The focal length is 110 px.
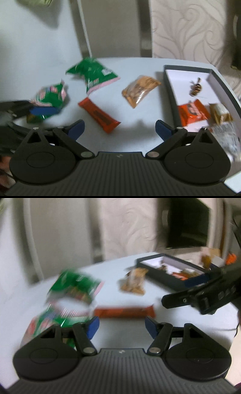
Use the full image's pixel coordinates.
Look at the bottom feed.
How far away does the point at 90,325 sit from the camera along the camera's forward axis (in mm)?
104

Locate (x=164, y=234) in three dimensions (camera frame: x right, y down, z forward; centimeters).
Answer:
(31.2, -41.6, 70.6)

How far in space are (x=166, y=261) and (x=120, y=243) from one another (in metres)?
0.291

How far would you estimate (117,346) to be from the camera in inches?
6.26

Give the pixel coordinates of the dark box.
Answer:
(162,277)

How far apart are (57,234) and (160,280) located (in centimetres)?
43.7

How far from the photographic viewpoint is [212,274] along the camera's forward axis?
13.7 centimetres

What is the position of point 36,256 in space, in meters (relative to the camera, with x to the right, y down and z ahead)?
(-0.368, -0.148, 0.359)

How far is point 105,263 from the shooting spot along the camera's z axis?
1.481 ft

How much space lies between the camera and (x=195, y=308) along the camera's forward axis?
0.707 feet

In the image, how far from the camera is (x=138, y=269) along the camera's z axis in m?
0.297

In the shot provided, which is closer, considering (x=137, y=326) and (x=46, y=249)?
(x=137, y=326)

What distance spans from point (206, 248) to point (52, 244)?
175.4 centimetres

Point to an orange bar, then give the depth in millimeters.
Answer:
(124, 312), 206 millimeters

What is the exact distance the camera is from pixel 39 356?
4.3 centimetres

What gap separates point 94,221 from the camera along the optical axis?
41.1 cm

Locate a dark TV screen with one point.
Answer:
(186,226)

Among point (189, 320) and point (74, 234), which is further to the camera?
point (74, 234)

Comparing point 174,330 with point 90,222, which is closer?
point 174,330

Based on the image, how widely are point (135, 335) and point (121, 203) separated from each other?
0.617m
